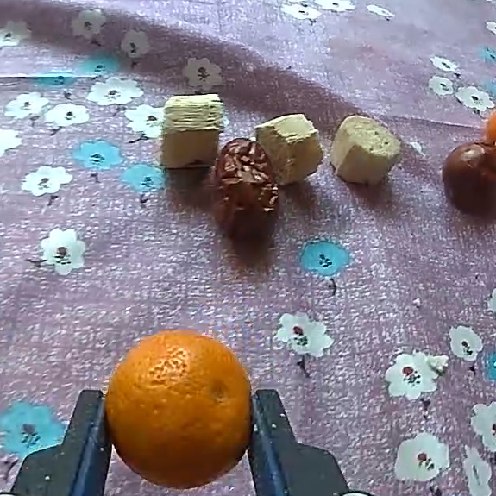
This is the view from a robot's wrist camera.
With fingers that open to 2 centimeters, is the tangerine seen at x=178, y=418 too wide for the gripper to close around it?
yes
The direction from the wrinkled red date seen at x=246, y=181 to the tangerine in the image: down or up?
down
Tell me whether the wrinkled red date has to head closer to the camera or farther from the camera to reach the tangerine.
closer
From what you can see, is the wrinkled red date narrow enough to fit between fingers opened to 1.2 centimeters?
no
